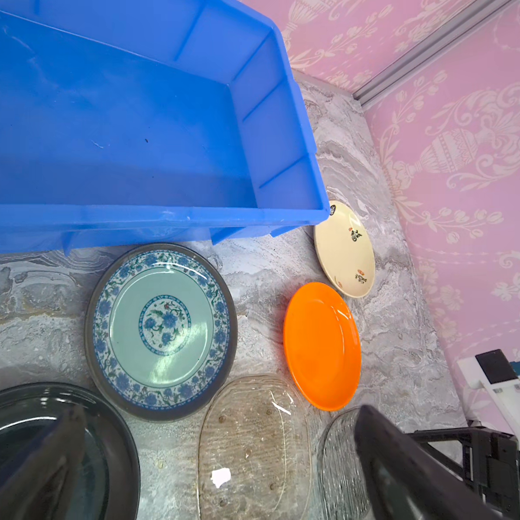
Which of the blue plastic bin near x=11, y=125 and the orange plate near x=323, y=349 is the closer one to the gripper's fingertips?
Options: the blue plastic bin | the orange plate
the blue plastic bin
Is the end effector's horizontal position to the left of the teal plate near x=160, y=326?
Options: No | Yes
No
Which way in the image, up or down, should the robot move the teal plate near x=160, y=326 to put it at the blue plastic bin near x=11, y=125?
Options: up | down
up
